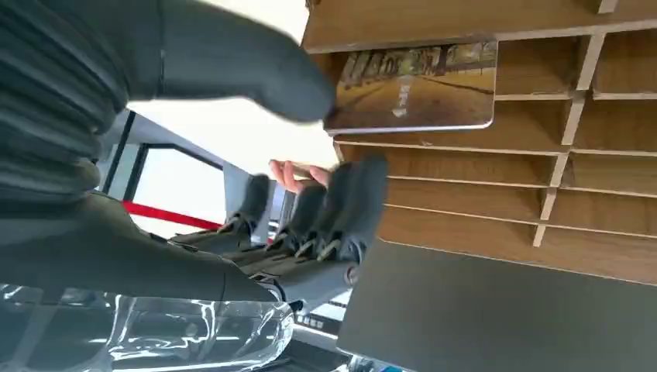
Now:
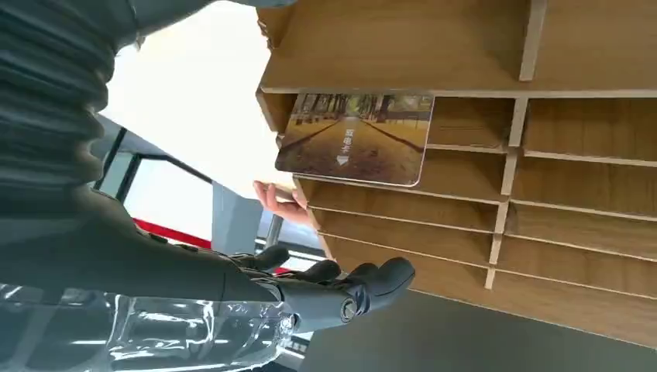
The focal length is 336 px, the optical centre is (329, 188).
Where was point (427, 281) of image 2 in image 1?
[468, 243]
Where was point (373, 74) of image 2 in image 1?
[428, 23]
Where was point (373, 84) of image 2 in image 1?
[431, 33]
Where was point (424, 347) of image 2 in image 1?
[461, 310]
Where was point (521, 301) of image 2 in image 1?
[571, 257]
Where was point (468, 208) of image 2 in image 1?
[519, 164]
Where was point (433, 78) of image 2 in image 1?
[497, 21]
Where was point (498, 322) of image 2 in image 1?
[536, 281]
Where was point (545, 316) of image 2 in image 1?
[597, 270]
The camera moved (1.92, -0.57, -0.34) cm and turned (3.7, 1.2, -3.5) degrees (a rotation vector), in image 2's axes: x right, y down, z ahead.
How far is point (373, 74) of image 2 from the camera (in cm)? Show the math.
In image 1: (428, 23)
Lens distortion: small
Without the rotation = (428, 23) rotated by (-3.7, -1.2, 3.5) degrees = (427, 56)
Parallax in x = 427 - 373 = 54 px
Pixels from centre = 427 - 329 = 98 px
Depth = (focal length × move right - pixels from centre × move ahead) / parallax = (336 × 1.92 - 98 × (-0.34)) / 54 = (645.12 - (-33.32)) / 54 = 678.44 / 54 = 12.6 cm
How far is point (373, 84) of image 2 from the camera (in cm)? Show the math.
In image 1: (431, 33)
Lens distortion: small
Without the rotation = (431, 33) rotated by (-3.7, -1.2, 3.5) degrees = (429, 65)
Parallax in x = 429 - 373 = 56 px
Pixels from centre = 429 - 329 = 100 px
Depth = (focal length × move right - pixels from centre × move ahead) / parallax = (336 × 1.92 - 100 × (-0.34)) / 56 = (645.12 - (-34)) / 56 = 679.12 / 56 = 12.1 cm
